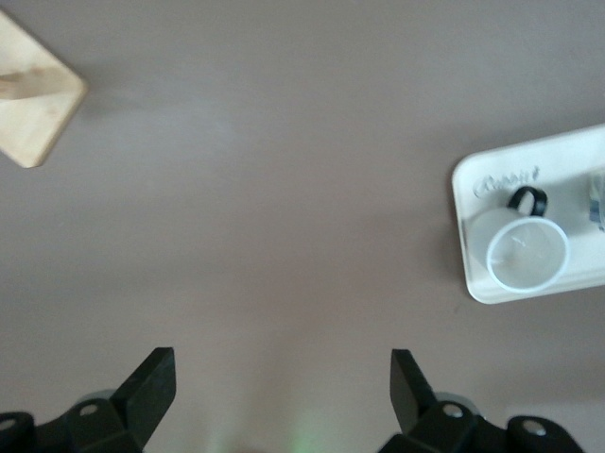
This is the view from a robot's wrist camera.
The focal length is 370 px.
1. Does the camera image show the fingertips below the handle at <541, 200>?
Yes
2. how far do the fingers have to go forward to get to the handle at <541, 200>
30.8 cm
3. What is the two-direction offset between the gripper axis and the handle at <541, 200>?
Right by 31.0 cm and up by 7.4 cm
